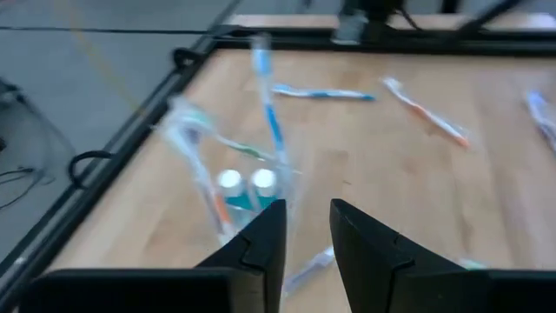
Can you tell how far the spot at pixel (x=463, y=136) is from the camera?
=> around 41.0 centimetres
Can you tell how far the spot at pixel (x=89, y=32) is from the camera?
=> around 296.2 centimetres
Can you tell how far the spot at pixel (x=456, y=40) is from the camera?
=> around 53.2 centimetres
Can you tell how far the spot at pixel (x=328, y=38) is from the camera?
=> around 61.5 centimetres
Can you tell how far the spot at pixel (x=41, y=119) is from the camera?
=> around 203.5 centimetres
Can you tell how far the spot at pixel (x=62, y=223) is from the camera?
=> around 38.1 centimetres
